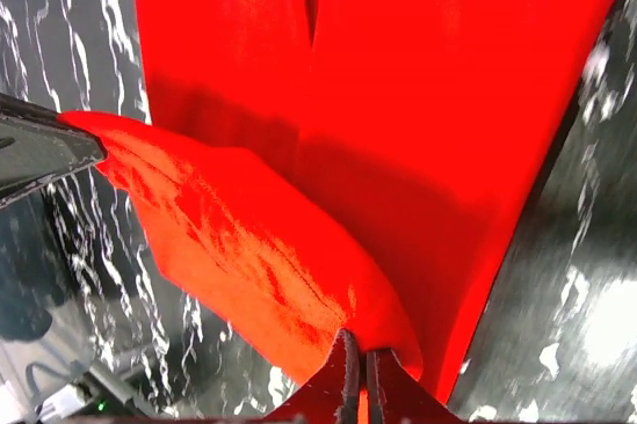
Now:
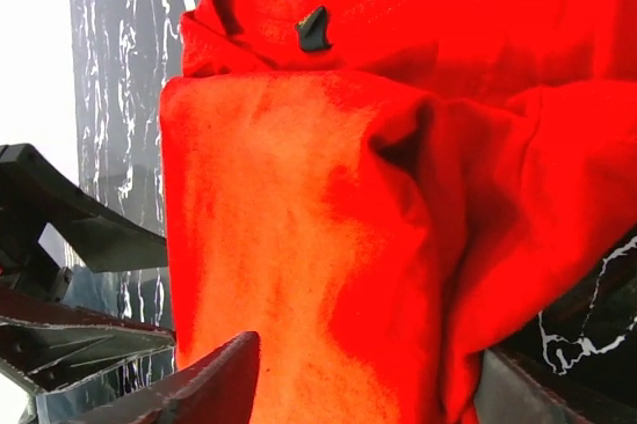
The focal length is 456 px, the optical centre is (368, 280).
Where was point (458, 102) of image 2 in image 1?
moved
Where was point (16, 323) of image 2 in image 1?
out of view
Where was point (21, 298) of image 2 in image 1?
out of view
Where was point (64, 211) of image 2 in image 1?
out of view
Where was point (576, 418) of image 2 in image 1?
on the gripper
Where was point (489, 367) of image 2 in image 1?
on the gripper
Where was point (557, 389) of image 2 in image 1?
on the gripper
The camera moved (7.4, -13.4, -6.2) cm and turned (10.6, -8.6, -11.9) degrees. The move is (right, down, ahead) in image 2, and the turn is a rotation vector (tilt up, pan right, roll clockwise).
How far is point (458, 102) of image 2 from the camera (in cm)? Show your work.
Match in image 1: it moved, so can't triangulate
Depth ≈ 11.2 cm
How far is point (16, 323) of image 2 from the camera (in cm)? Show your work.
Match in image 1: out of view, so can't triangulate
Depth ≈ 23.3 cm
